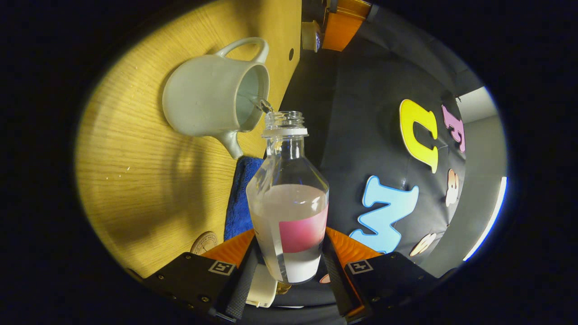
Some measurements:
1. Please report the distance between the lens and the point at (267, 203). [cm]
8.4
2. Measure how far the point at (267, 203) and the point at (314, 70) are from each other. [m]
0.558
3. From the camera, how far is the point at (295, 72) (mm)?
431
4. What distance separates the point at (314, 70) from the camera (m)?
0.416
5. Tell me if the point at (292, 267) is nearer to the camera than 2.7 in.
Nope.
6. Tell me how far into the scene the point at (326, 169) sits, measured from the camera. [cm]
41.7
